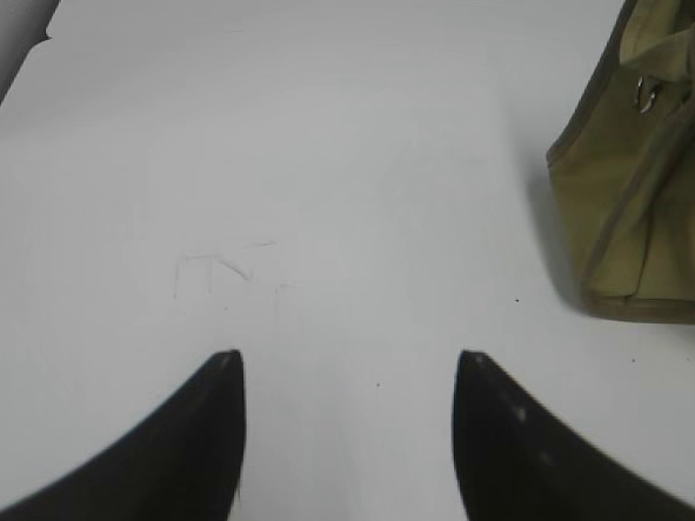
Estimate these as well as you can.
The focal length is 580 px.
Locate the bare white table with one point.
312,152

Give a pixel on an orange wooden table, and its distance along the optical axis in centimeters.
I can't tell, because I don't see any orange wooden table.

